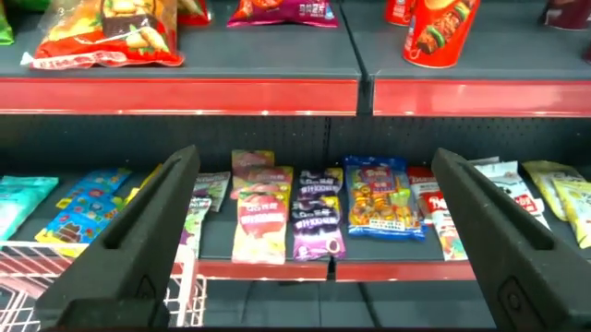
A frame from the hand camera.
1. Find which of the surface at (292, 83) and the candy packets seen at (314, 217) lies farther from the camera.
The candy packets seen at (314, 217)
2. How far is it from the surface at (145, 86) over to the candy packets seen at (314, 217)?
446 mm
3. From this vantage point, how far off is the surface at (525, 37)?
434 mm
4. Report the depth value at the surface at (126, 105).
353 mm
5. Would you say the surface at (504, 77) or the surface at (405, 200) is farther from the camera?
The surface at (405, 200)
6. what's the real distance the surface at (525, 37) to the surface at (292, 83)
360 mm
